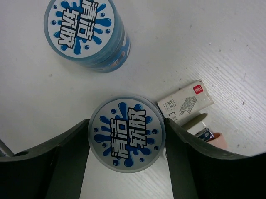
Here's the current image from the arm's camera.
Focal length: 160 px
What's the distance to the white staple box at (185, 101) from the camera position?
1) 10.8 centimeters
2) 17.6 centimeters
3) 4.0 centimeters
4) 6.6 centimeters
2) 17.6 centimeters
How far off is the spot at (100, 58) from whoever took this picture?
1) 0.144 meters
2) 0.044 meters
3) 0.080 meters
1) 0.144 meters
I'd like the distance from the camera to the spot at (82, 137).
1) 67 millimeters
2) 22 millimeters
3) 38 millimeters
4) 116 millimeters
4) 116 millimeters
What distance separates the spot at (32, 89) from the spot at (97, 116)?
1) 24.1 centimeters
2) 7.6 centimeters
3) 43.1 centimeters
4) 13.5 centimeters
4) 13.5 centimeters
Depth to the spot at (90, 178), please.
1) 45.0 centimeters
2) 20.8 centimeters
2) 20.8 centimeters
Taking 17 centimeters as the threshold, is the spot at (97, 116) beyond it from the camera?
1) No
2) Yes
1) No
